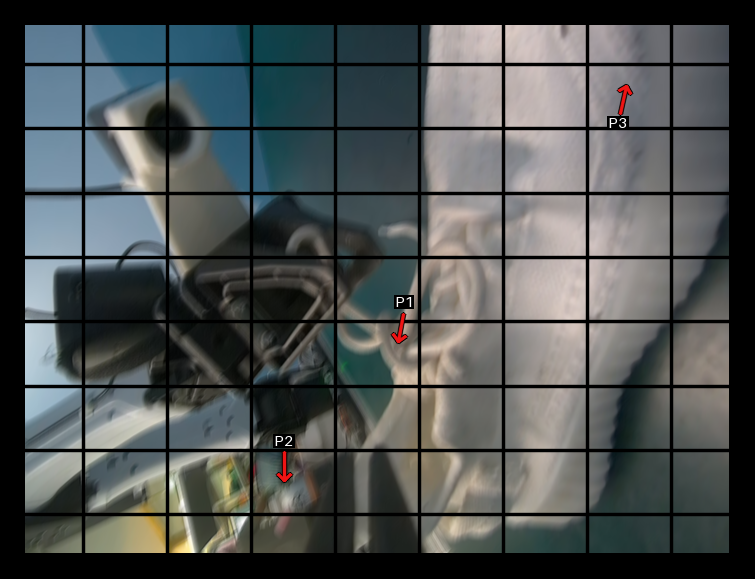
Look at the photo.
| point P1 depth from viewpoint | 5.4 inches |
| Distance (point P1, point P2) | 35.4 inches |
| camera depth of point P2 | 35.0 inches |
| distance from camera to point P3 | 3.3 inches |
